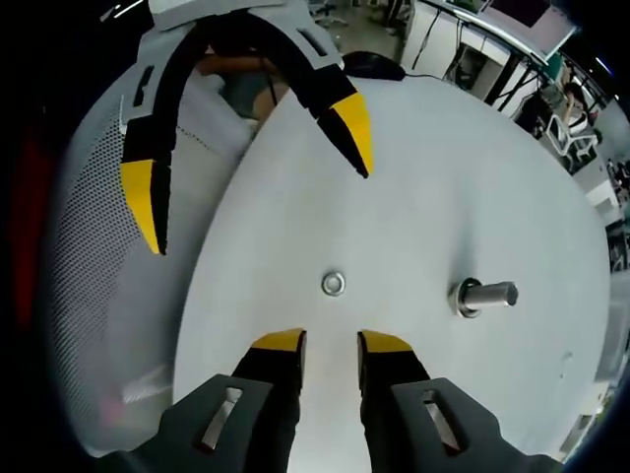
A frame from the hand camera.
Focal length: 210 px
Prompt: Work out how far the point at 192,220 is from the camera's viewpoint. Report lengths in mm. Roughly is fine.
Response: about 183 mm

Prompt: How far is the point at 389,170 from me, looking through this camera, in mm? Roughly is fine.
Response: about 194 mm

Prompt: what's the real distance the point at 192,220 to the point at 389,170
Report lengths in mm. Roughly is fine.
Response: about 205 mm

